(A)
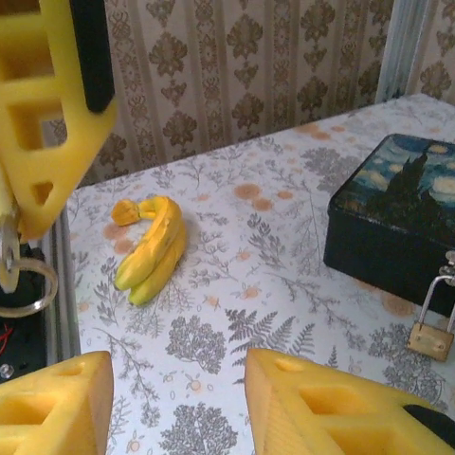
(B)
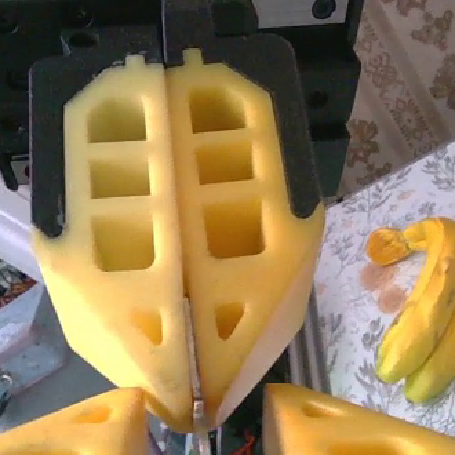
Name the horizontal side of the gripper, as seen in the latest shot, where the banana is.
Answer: Right
